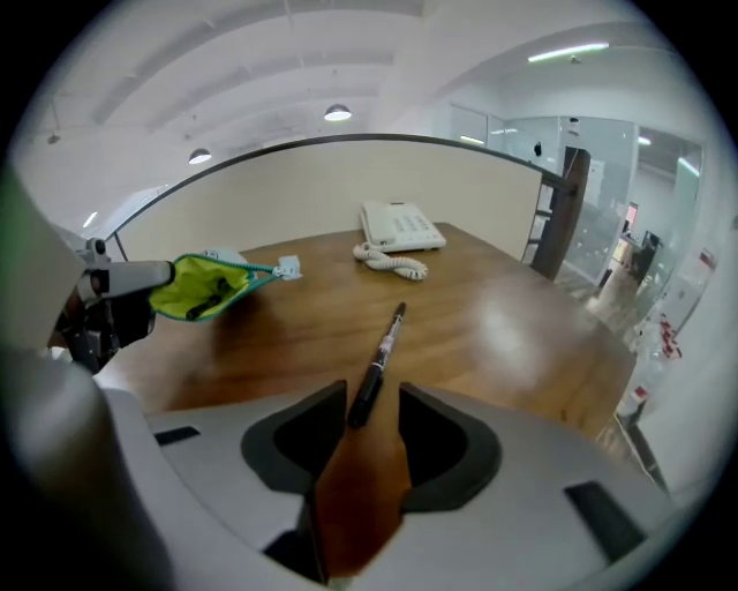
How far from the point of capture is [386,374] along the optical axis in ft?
0.47

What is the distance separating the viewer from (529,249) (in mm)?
861

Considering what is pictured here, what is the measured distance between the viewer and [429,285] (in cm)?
24.8

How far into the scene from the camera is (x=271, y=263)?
360 mm

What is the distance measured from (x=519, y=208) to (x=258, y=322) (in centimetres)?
95.1

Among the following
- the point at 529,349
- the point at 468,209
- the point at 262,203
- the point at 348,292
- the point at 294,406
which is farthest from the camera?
the point at 468,209

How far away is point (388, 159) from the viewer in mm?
415

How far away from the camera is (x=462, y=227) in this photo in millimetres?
572

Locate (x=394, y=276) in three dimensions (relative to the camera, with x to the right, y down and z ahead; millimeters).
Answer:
(39, -32, 274)

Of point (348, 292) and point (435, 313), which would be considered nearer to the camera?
point (435, 313)

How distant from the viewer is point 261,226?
44.8cm

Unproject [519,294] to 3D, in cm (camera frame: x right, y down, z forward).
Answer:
(22.3, -0.2, 21.4)

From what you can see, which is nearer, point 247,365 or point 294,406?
point 294,406

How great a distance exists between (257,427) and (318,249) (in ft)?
1.29

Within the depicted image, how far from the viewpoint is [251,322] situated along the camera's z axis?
20.5cm

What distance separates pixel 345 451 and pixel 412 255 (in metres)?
0.32

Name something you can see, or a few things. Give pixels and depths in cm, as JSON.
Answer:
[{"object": "black pen", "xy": [383, 357], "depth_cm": 14.8}]

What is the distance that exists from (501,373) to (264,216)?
1.984 ft
